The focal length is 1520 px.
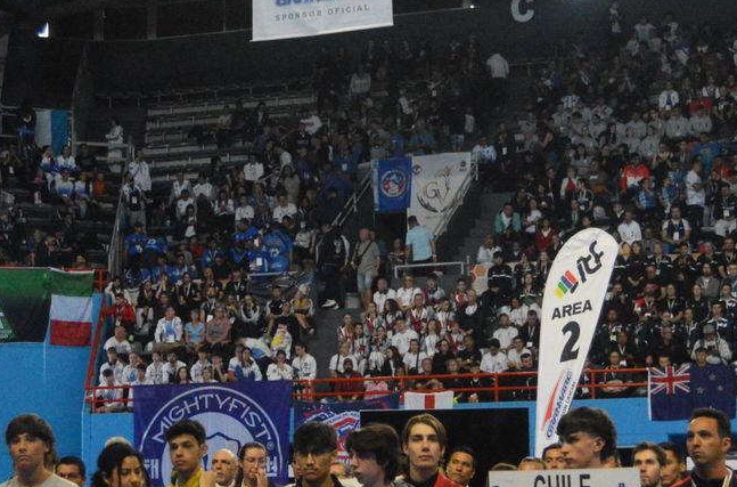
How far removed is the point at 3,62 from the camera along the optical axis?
115 feet

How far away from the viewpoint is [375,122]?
3108 cm

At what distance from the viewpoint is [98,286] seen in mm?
25586

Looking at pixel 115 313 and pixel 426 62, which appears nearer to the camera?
pixel 115 313

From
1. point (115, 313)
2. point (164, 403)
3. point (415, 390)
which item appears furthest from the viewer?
point (115, 313)

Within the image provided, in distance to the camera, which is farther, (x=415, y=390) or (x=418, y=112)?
(x=418, y=112)

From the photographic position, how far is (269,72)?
115ft

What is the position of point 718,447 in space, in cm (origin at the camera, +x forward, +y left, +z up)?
(691, -159, -93)

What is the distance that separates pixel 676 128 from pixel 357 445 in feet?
70.1

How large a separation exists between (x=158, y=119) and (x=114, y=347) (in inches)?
493

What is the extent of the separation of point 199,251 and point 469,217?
4928 millimetres

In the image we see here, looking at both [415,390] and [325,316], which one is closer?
[415,390]

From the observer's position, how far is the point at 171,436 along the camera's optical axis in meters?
7.36

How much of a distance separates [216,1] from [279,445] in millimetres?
21591

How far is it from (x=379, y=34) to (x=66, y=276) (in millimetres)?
12305

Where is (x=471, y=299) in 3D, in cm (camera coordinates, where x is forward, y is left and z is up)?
(2255, -152, -83)

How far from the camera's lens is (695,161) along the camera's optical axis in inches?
1026

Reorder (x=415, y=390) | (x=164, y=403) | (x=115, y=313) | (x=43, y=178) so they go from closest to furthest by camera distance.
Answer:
(x=164, y=403) < (x=415, y=390) < (x=115, y=313) < (x=43, y=178)

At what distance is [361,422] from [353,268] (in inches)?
383

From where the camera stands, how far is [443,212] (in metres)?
27.4

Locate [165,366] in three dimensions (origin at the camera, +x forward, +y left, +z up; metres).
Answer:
(22.32, 2.99, -1.81)

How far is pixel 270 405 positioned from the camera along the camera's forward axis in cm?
1614

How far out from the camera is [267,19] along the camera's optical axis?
1572 cm
